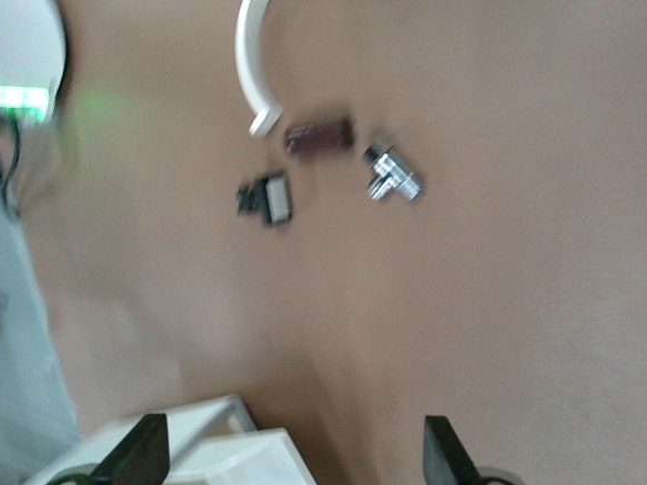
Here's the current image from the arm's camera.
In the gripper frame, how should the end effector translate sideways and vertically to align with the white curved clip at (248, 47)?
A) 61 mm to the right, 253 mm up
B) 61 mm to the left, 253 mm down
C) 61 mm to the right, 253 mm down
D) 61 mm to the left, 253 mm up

D

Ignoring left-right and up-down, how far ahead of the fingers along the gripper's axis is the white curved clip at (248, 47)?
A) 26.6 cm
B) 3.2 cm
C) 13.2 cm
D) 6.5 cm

A

